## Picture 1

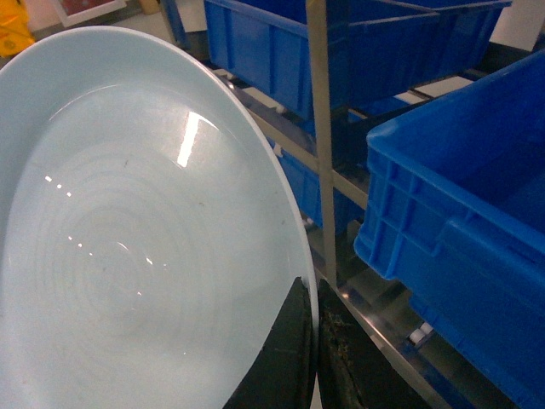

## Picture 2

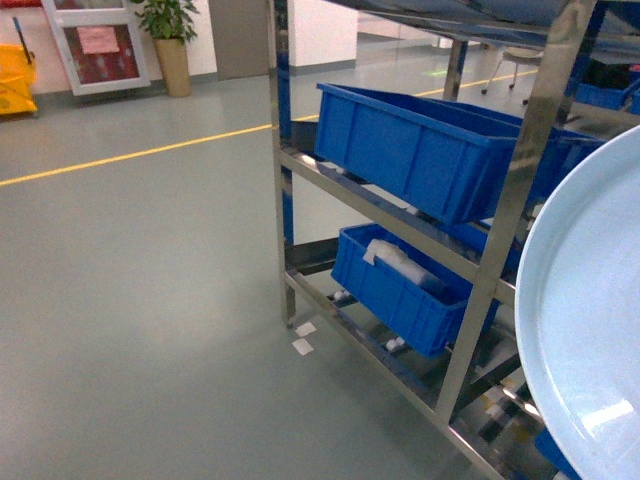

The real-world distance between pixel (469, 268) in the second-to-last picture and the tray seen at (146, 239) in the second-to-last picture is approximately 264 mm.
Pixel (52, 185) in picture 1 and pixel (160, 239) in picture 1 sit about 58 mm from each other.
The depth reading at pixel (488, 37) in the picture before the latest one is 884 mm.
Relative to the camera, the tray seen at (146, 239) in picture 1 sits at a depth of 127 mm.
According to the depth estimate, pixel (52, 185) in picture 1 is 142 mm from the camera.
